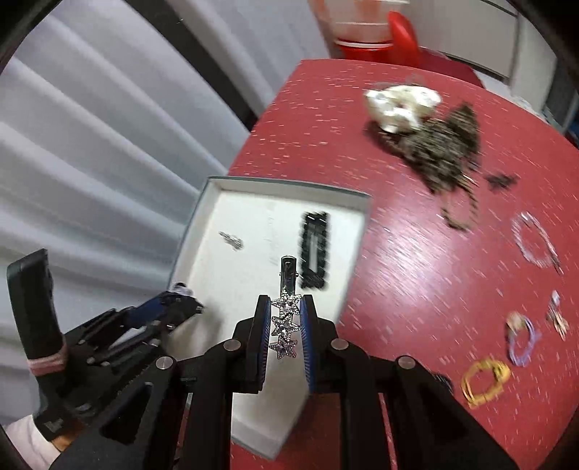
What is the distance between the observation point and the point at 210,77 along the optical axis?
0.417m

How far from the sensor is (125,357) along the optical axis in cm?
10.3

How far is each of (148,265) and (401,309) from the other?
48.6 centimetres

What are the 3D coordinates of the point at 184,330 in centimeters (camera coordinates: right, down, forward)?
(-13.4, 11.4, 26.2)

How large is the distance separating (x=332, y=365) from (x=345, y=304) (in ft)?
0.464

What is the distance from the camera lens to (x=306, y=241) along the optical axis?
0.223 meters

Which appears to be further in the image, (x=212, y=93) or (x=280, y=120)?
(x=212, y=93)

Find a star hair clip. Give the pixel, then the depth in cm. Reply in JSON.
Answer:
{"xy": [285, 322], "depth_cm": 11.9}

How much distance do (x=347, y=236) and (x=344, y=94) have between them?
0.235 metres

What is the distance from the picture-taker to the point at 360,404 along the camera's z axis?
0.046 metres

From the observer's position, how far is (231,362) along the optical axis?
0.068 meters

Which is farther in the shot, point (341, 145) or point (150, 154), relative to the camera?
point (150, 154)

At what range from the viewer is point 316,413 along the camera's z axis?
179 millimetres

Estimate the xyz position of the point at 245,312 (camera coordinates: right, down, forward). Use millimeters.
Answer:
(-42, 73, 235)

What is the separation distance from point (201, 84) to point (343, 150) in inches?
13.12

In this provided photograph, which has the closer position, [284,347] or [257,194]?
[284,347]

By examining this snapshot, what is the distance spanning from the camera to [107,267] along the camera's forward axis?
32.4 centimetres

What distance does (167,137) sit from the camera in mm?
341
